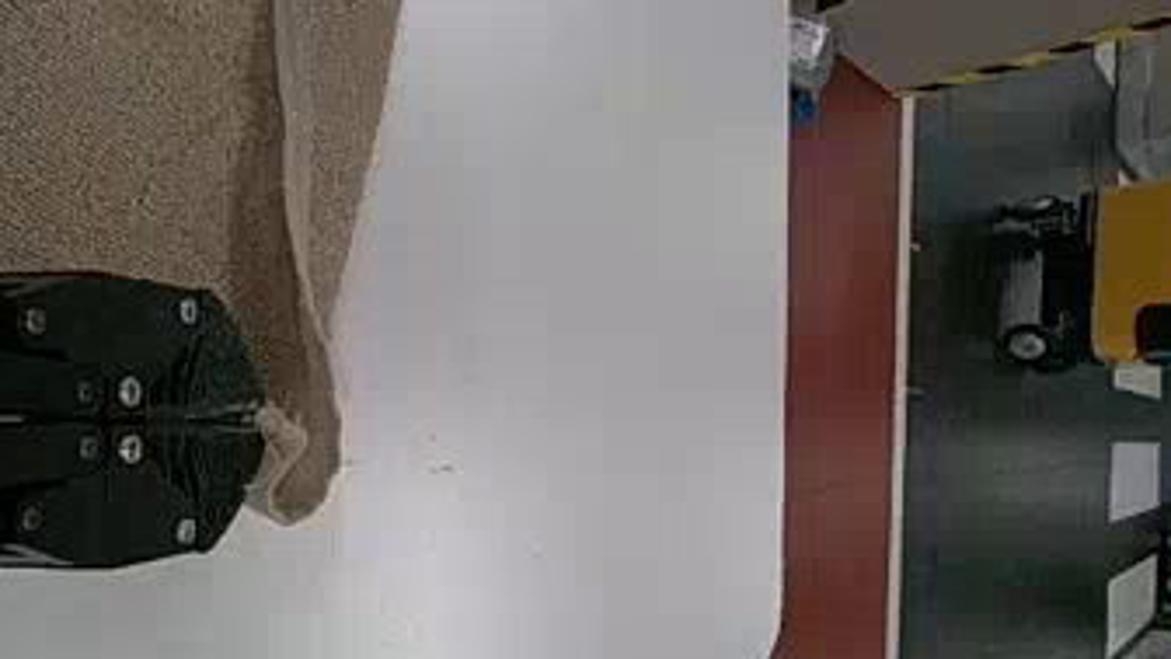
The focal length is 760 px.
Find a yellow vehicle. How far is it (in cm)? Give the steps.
Position in the image: (1116, 266)
Endpoints: (1112, 190), (1120, 361)
Apparent size = √((1120 - 1112)² + (361 - 190)²) = 171 px
Real size ≈ 71.8 cm
Distance from the camera = focal length · real size / apparent size = 760 · 71.8 / 171 = 319.1 cm
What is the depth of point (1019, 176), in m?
3.650
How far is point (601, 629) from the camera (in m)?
0.367
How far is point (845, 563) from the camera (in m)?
2.407
